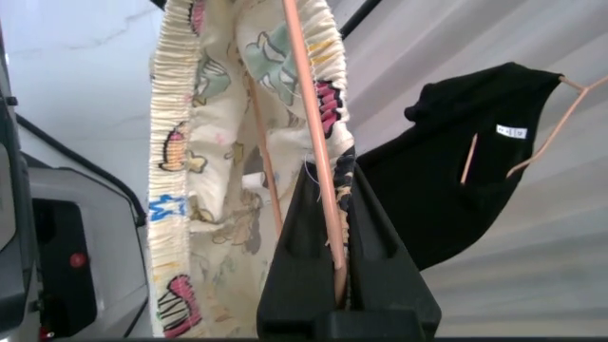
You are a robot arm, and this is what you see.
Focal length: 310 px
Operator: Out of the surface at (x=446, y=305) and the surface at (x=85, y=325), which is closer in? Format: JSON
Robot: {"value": "surface at (x=85, y=325)"}
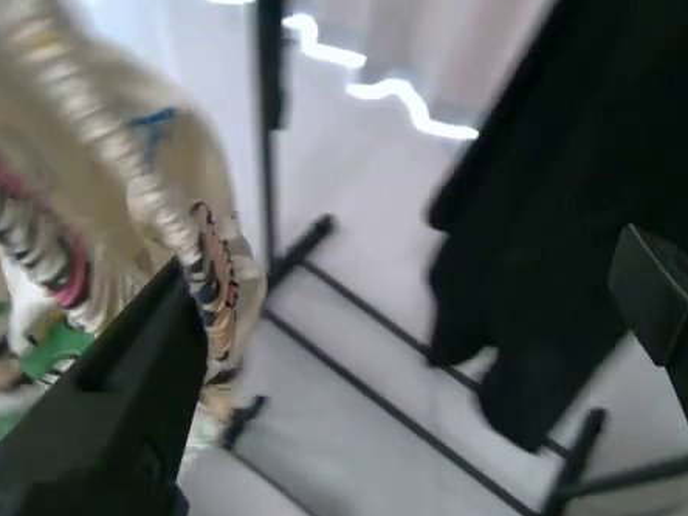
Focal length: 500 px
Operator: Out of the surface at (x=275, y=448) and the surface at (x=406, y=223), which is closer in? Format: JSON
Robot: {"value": "surface at (x=275, y=448)"}
